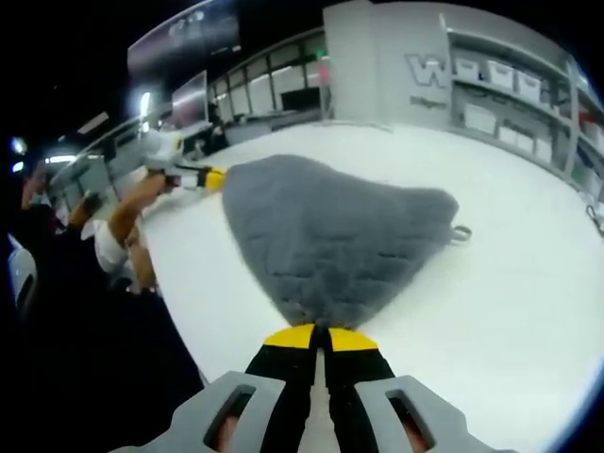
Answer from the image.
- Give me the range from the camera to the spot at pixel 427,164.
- The spot at pixel 427,164 sits about 362 millimetres away.
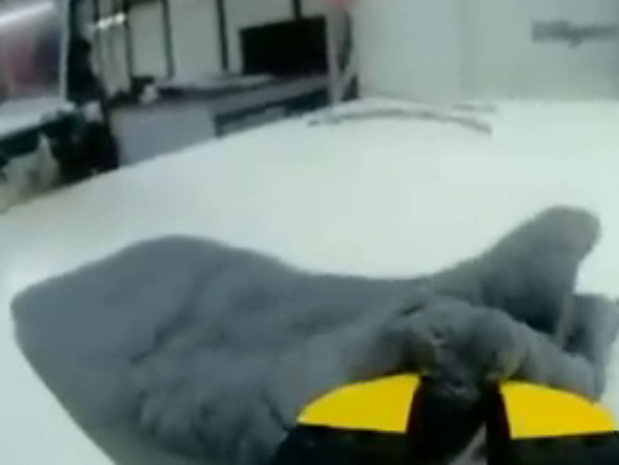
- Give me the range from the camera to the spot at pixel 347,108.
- The spot at pixel 347,108 sits about 1215 millimetres away.
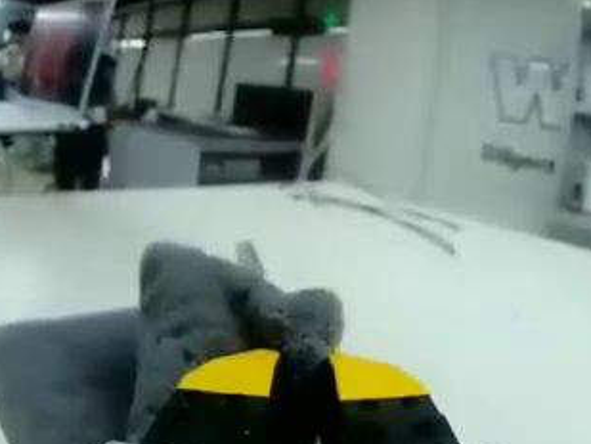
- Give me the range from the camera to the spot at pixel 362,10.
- The spot at pixel 362,10 sits about 2696 millimetres away.
